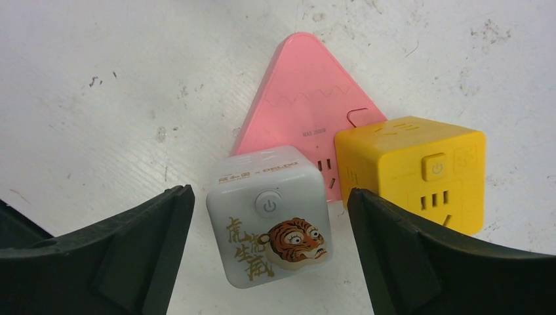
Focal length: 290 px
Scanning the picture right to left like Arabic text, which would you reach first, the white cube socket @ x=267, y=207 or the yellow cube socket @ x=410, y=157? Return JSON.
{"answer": "the yellow cube socket"}

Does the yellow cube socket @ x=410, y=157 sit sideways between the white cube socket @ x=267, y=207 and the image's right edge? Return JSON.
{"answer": "yes"}

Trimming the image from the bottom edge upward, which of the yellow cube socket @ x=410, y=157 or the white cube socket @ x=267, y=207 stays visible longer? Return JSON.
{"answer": "the yellow cube socket"}

